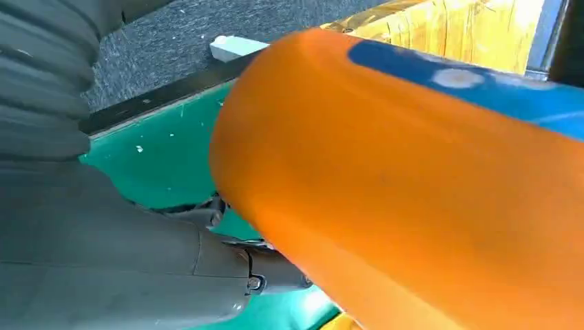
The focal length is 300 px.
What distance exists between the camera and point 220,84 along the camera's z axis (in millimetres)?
188

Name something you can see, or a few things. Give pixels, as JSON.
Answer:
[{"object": "bottle", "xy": [413, 172]}]

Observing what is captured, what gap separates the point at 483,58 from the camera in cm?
29.9

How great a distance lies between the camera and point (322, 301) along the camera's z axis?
36.2cm
